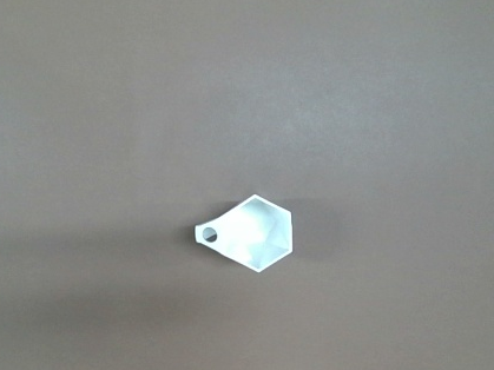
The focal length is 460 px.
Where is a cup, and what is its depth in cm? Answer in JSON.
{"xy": [252, 232], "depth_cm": 56.3}
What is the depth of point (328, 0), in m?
0.558
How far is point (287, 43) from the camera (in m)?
0.566
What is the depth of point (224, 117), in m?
0.582
